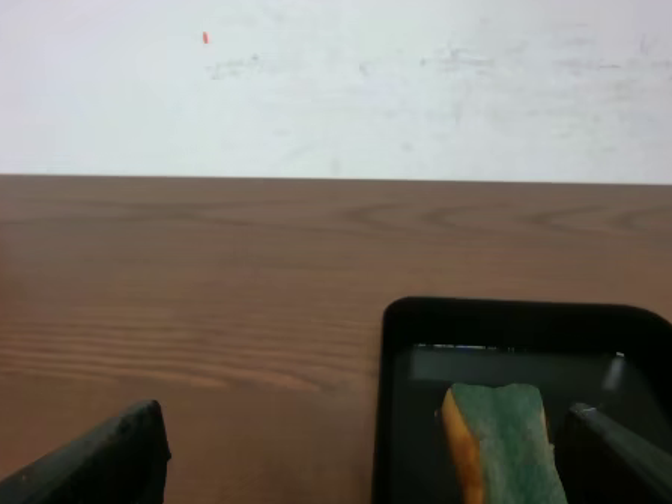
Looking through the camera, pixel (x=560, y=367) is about 32 centimeters away.
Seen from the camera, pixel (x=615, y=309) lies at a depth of 31 centimeters.
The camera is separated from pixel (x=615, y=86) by 51 centimeters.
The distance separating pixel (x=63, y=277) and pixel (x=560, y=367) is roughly 42 centimeters.
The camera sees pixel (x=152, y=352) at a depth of 36 centimeters.
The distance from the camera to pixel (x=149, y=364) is 35 centimeters.
